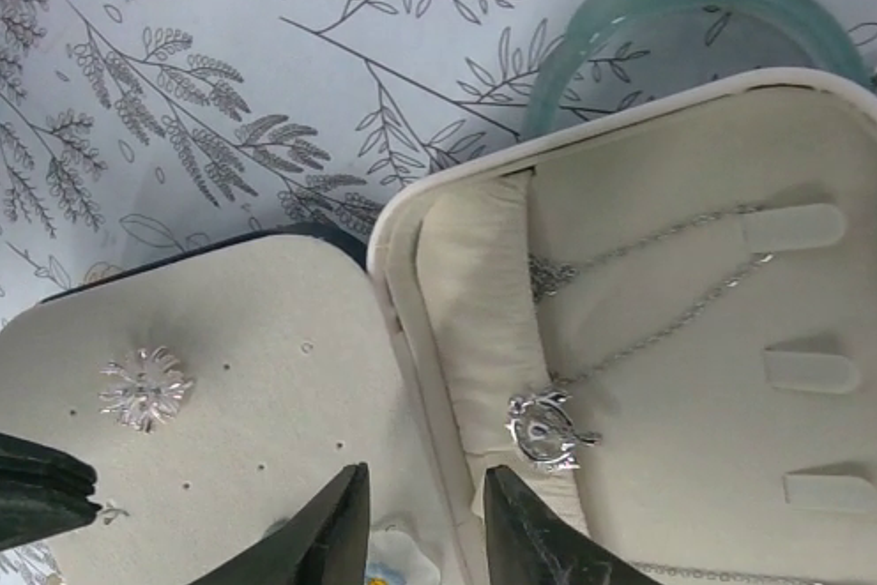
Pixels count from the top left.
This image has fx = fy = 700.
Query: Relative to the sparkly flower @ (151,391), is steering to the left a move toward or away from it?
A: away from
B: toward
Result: B
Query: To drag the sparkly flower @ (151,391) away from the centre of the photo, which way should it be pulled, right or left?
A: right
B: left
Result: B
